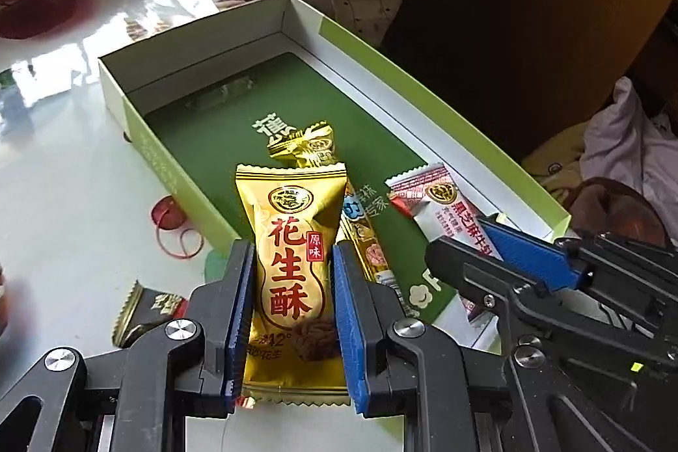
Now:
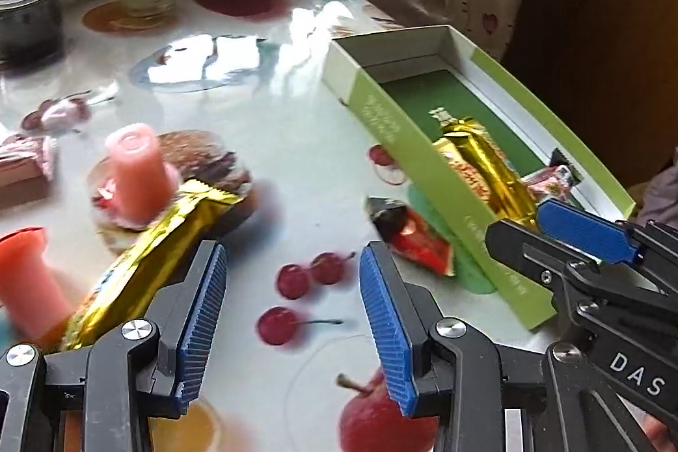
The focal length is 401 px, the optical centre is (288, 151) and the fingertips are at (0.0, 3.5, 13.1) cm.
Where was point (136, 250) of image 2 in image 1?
out of view
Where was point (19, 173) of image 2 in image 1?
out of view
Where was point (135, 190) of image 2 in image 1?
out of view
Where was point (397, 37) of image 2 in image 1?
[219, 22]
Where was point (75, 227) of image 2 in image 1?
out of view
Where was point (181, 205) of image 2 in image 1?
out of view
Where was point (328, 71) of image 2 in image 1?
[108, 98]
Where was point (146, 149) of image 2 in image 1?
out of view
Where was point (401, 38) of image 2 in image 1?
[225, 22]
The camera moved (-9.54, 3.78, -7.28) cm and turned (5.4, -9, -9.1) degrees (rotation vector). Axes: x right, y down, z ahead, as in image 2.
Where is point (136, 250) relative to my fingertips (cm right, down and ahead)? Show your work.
In image 1: out of view, so can't triangulate
Depth by eye ≈ 16.1 cm
Right of the camera ≈ -6.6 cm
Down from the camera ≈ 4.3 cm
Offset = (right, down, depth) - fingertips = (-6.6, 4.3, 16.1) - (0.0, 3.5, 13.1) = (-6.6, 0.8, 3.0) cm
Would closing now pinch that exact spot? no
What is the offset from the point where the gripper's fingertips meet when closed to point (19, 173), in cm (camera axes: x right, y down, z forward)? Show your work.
In image 1: out of view, so can't triangulate
Depth by eye ≈ 19.1 cm
Right of the camera ≈ -15.3 cm
Down from the camera ≈ 1.3 cm
Offset = (right, down, depth) - fingertips = (-15.3, 1.3, 19.1) - (0.0, 3.5, 13.1) = (-15.3, -2.2, 6.0) cm
Would closing now pinch that exact spot? no
